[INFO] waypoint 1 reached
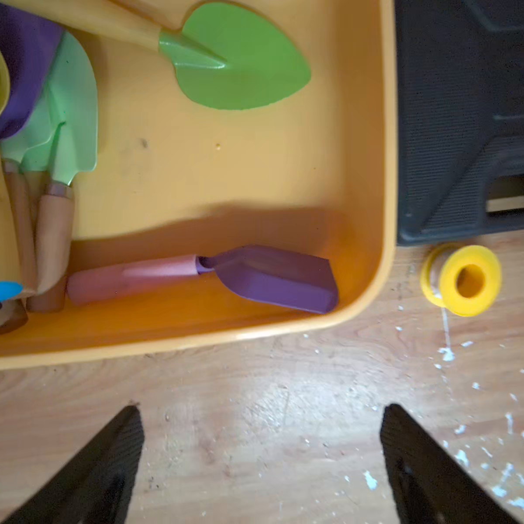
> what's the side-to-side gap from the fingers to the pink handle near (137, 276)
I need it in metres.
The left/right gap between the gripper fingers and the pink handle near (137, 276) measures 0.09 m to the left.
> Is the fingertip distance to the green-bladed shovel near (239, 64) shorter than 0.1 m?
Nope
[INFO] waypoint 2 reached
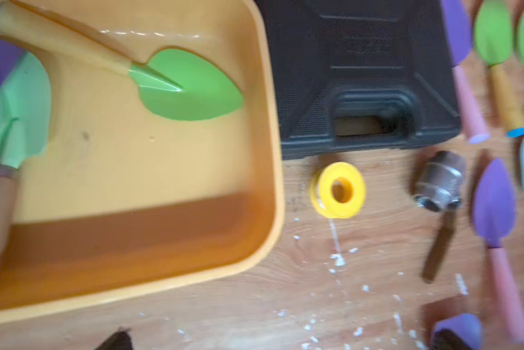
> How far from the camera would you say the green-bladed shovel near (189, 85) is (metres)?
Along the camera's viewing axis, the green-bladed shovel near (189, 85) is 0.31 m out.
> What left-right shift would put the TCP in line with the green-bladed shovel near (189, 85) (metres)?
Measured left/right from the fingertips, the green-bladed shovel near (189, 85) sits 0.09 m to the left.
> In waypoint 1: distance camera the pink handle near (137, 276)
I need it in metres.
The pink handle near (137, 276) lies at roughly 0.21 m from the camera.
